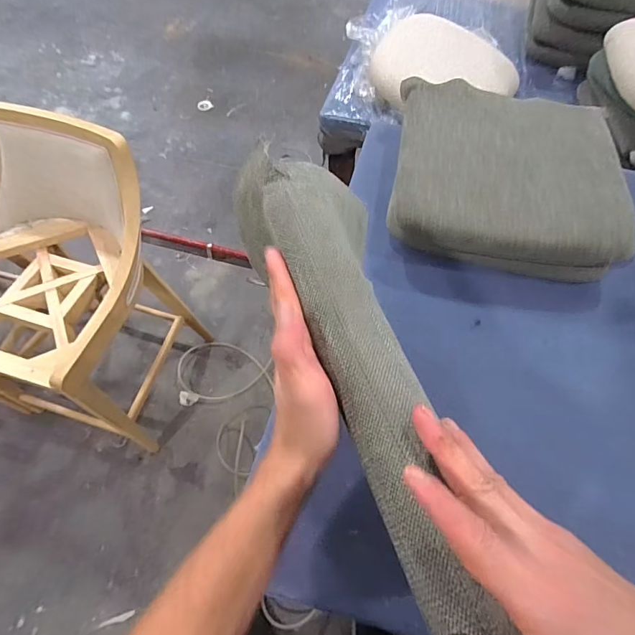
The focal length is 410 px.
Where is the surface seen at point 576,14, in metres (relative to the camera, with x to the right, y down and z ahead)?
(0.838, -0.979, 1.255)

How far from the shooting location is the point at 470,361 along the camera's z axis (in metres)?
0.75

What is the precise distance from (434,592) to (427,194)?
0.65 m

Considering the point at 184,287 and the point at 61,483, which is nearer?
the point at 61,483

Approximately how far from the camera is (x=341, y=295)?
0.30m

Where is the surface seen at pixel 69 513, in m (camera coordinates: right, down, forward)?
(-0.749, 0.594, 1.334)

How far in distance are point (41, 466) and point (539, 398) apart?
4.833 feet

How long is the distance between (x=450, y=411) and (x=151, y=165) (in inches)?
76.04

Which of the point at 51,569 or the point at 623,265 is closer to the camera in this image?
the point at 623,265

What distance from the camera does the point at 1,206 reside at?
1097mm

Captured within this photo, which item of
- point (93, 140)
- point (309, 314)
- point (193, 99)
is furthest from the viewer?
point (193, 99)

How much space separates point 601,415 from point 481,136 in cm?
57.9

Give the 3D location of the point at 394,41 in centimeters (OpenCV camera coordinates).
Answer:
(24.2, -86.0, 125.0)

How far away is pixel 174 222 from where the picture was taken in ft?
6.16

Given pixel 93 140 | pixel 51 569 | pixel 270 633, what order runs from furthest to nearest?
pixel 51 569 > pixel 270 633 > pixel 93 140

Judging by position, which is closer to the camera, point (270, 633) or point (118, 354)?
point (270, 633)

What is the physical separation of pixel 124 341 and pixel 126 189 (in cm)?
77.7

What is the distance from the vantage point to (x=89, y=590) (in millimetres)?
1223

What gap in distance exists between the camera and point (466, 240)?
728 millimetres

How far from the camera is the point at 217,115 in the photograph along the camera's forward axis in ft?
7.60

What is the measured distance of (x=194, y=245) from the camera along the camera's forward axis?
5.884 ft

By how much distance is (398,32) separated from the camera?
1.26m

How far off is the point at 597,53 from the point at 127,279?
60.19 inches
